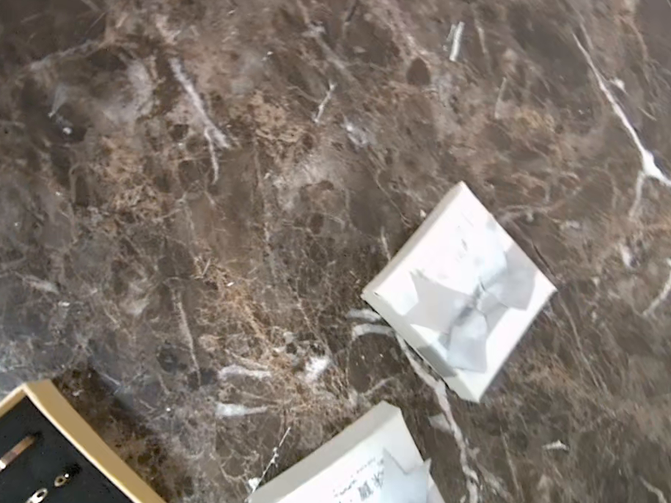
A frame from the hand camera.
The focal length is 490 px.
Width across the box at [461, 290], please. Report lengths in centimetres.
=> 7.3
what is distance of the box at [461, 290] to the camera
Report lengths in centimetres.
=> 24.0
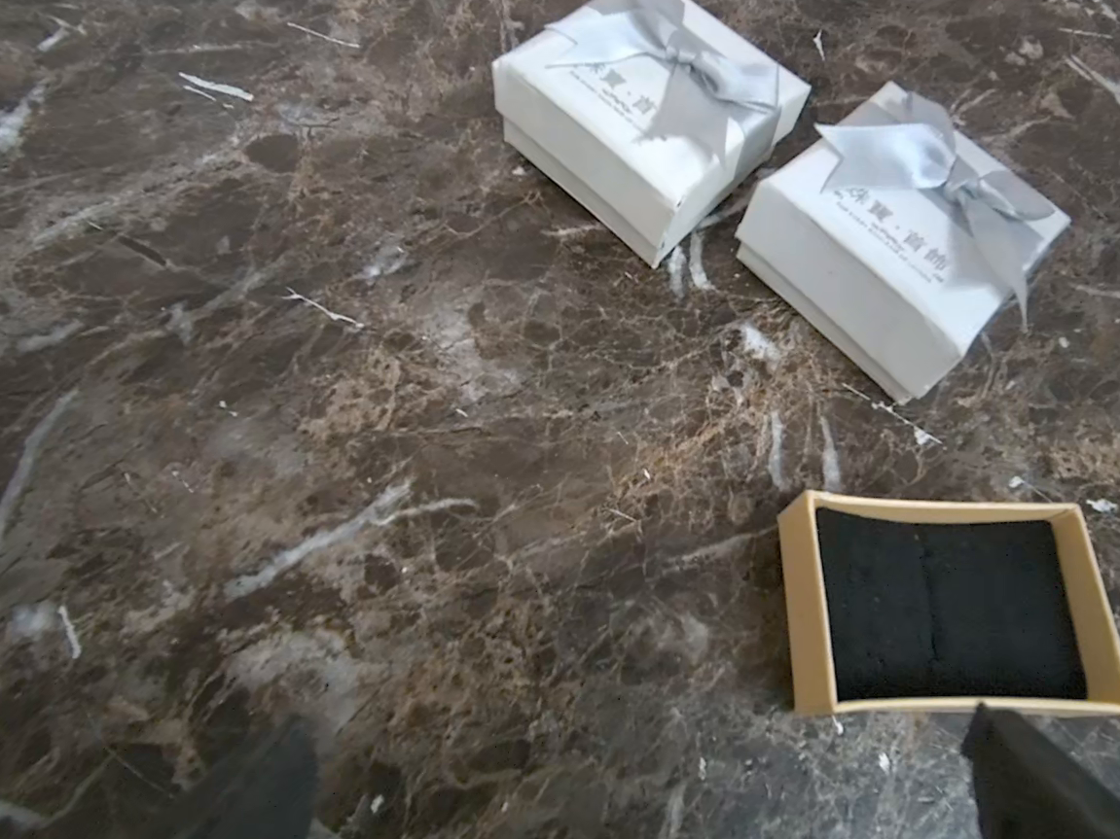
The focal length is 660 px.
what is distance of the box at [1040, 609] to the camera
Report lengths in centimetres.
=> 16.7
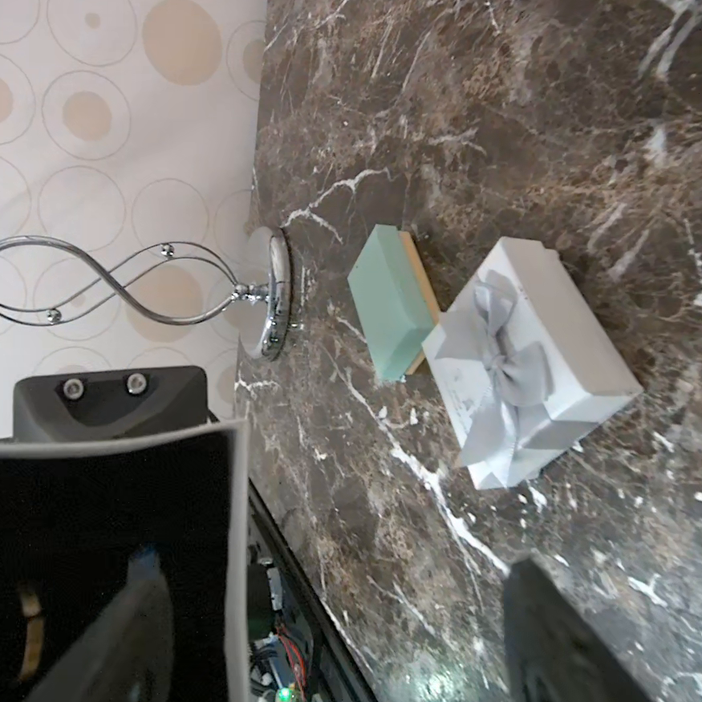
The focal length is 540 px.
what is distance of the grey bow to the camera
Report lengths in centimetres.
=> 21.4
